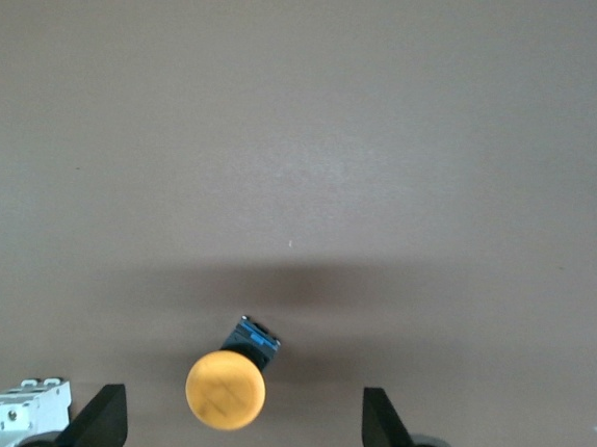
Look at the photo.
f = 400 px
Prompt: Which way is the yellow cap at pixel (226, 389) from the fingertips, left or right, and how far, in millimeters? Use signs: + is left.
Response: +12

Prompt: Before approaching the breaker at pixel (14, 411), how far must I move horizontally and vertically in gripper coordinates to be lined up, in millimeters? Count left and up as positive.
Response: (+146, -46)

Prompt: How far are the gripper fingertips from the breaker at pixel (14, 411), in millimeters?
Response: 170

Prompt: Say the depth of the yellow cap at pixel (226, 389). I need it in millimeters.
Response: 193

